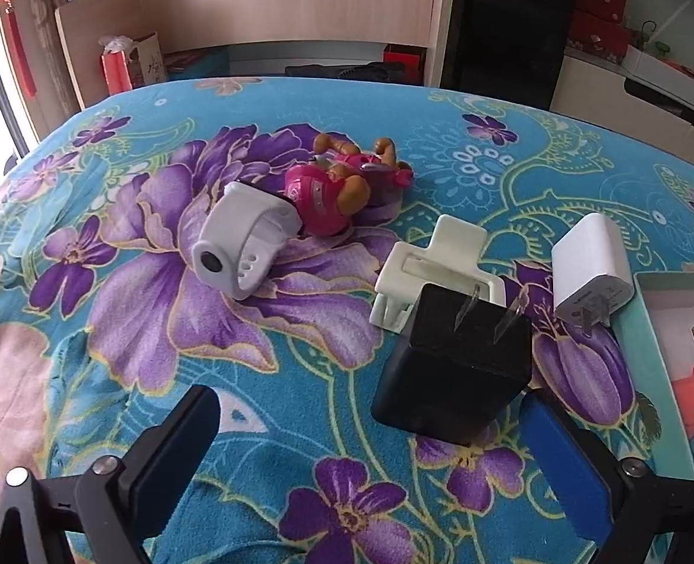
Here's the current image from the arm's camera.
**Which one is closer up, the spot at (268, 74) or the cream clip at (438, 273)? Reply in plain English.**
Comparing how far the spot at (268, 74) and the cream clip at (438, 273) are from the camera, the nearer is the cream clip at (438, 273).

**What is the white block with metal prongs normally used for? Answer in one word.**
Charging

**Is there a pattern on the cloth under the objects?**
Yes, the cloth has a pattern on it.

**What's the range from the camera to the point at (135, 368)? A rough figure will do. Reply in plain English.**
By my estimate, the point at (135, 368) is 141 mm from the camera.

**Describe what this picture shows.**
A gripper is positioned over a blue cloth with purple flowers, on which lie a black plug adapter, a white plug adapter, a cream plastic piece, a white watch-like item and a pink and brown toy.

